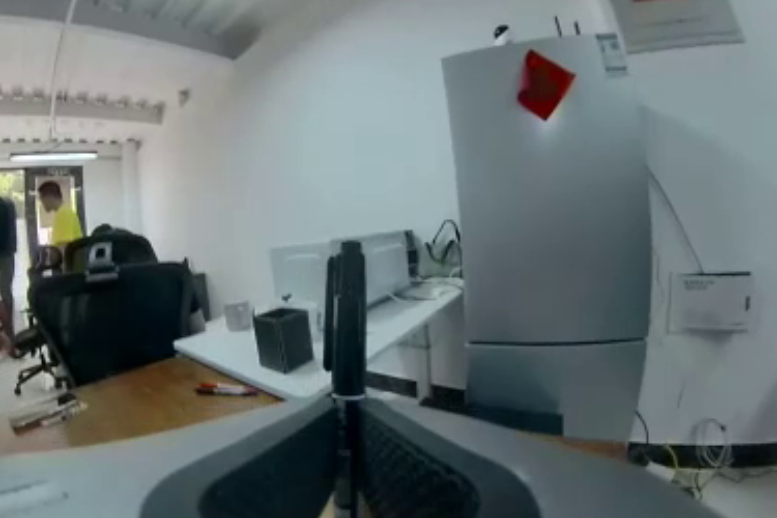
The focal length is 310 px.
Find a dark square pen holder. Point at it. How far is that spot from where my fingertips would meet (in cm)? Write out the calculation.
Where the fingertips would meet: pixel (335, 388), depth ≈ 10.7 cm
Dark square pen holder: pixel (282, 336), depth ≈ 60.9 cm
Ahead = object depth − fingertip depth = 60.9 − 10.7 = 50.2 cm
Right of the fingertips ≈ -13.9 cm
Down from the fingertips ≈ 14.0 cm
Distance = √(ahead² + right² + down²) = √(50.2² + (-13.9)² + 14.0²) = 53.9 cm
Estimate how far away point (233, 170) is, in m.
2.66
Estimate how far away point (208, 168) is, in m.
2.93
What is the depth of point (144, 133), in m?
4.06
